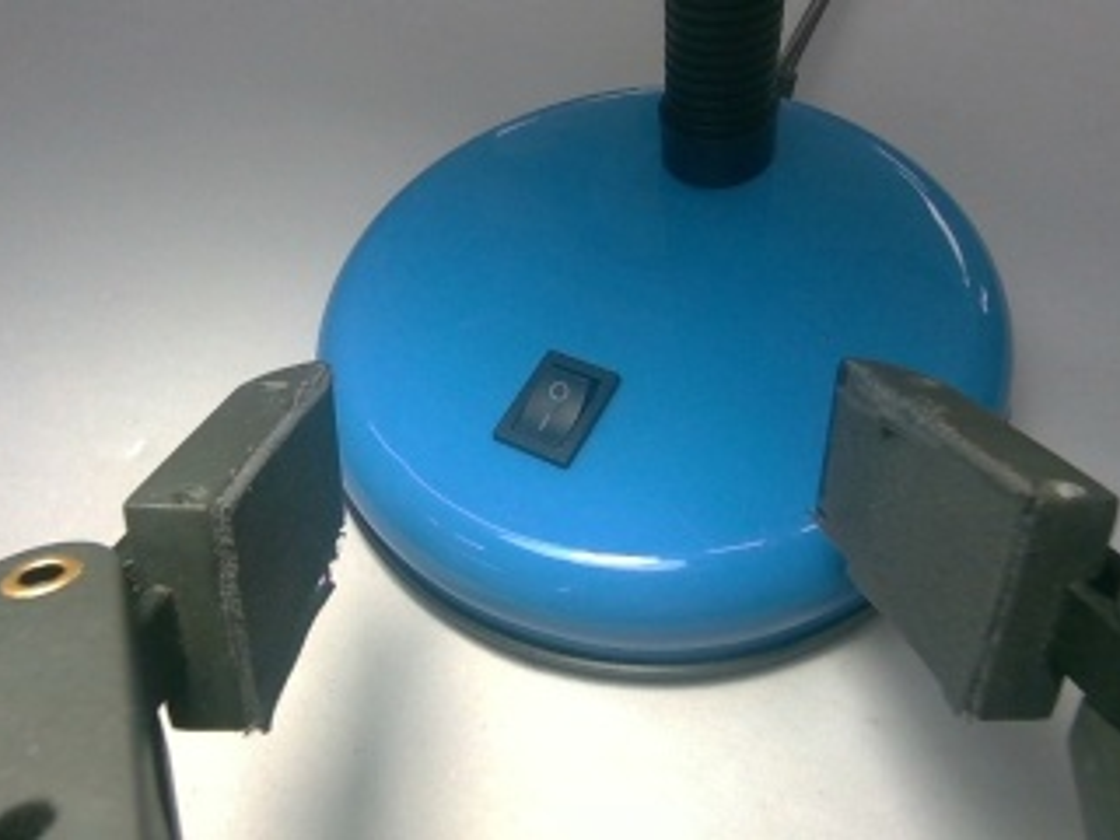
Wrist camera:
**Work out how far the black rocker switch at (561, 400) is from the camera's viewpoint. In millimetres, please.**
136mm.

